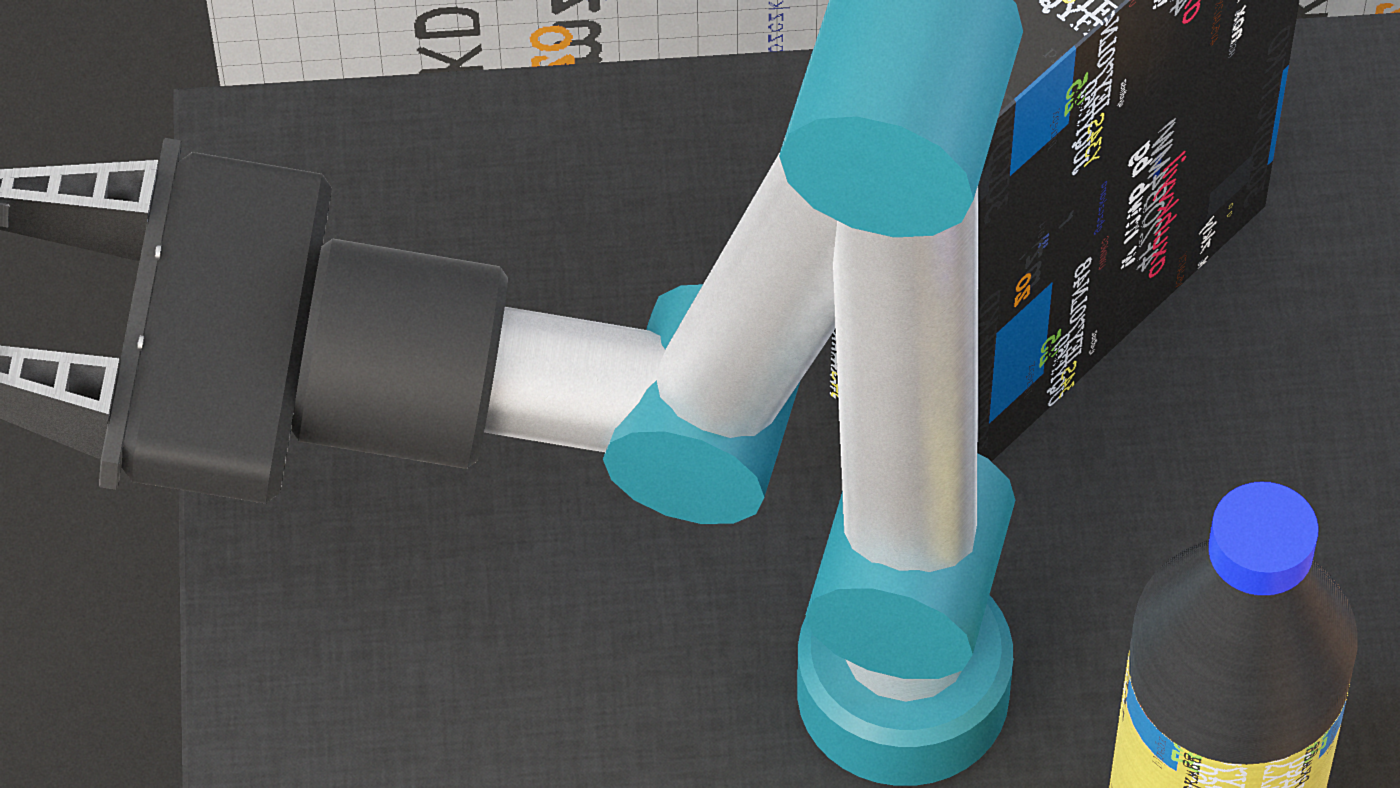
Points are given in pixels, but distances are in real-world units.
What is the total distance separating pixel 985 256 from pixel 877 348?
0.474ft

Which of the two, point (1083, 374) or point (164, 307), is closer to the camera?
point (164, 307)

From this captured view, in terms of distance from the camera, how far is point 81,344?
8.595 ft

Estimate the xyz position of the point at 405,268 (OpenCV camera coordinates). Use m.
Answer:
(-0.093, -0.040, 1.472)

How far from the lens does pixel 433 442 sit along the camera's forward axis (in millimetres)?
1472

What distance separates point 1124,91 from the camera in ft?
4.802

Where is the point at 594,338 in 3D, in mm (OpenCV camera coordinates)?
(-34, -18, 1481)

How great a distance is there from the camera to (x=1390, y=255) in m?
1.626

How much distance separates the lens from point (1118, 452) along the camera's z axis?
1584 millimetres

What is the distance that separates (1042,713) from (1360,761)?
105 millimetres

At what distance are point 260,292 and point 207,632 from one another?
0.438 feet

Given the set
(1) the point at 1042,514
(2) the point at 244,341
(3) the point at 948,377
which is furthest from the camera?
(1) the point at 1042,514

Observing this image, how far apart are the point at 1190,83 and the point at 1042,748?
8.75 inches

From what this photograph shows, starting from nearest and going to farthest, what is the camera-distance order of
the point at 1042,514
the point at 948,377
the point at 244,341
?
the point at 948,377 → the point at 244,341 → the point at 1042,514

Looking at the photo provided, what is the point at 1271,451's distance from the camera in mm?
1583

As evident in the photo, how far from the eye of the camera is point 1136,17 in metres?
1.433

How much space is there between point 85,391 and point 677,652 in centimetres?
21.8

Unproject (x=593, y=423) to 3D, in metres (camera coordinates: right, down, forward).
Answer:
(-0.034, 0.009, 1.479)

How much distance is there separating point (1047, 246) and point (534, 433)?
0.576ft

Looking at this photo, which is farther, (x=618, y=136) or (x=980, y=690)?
(x=618, y=136)

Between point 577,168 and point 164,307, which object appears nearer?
point 164,307

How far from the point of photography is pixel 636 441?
4.829 ft

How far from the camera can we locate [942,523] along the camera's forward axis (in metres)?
1.405
